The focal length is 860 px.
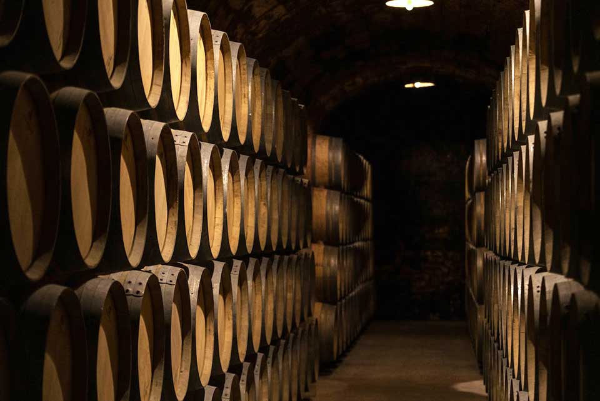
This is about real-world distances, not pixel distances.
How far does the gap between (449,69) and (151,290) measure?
1178 centimetres

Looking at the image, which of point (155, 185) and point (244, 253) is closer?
point (155, 185)

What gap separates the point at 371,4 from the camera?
417 inches

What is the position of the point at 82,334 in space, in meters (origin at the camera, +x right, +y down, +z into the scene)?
(-0.67, 0.41, 2.66)

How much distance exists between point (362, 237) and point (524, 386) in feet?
30.7

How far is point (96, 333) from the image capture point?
2809mm

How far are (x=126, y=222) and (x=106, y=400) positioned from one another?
0.65 meters

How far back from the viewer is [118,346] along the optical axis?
3.09 metres

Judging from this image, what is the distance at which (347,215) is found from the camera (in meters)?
11.4

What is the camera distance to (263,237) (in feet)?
19.4

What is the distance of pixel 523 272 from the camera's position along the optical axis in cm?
445

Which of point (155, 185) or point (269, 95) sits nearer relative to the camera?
point (155, 185)

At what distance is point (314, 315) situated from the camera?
408 inches

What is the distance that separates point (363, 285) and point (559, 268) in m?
11.2

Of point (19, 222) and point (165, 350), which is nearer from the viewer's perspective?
point (19, 222)

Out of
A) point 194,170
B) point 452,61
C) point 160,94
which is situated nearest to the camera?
point 160,94

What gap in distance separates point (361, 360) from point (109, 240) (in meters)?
8.50

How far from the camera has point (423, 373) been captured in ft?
32.9

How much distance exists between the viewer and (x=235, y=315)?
513cm

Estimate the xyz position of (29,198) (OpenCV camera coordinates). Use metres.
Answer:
(-0.74, -0.01, 2.37)

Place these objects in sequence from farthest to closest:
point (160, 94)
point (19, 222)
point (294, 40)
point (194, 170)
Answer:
point (294, 40)
point (194, 170)
point (160, 94)
point (19, 222)

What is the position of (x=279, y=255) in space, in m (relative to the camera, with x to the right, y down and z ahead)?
(-0.16, 0.42, 6.55)

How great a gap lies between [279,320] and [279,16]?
4.77 m
